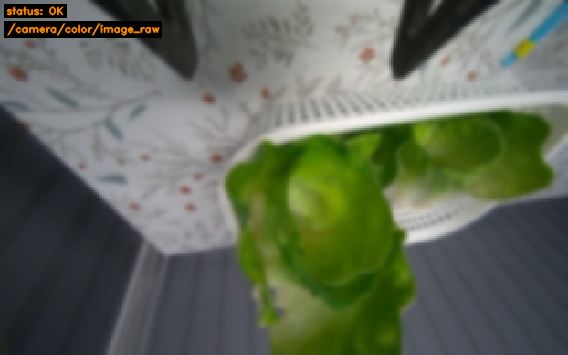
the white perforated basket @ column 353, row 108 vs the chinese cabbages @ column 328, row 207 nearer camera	the chinese cabbages
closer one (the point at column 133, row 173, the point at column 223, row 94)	the point at column 223, row 94
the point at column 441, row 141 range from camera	8.1 in
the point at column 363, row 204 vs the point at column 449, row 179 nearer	the point at column 363, row 204
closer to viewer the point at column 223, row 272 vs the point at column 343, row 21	the point at column 343, row 21
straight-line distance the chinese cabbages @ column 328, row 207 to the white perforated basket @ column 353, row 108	3.4 in
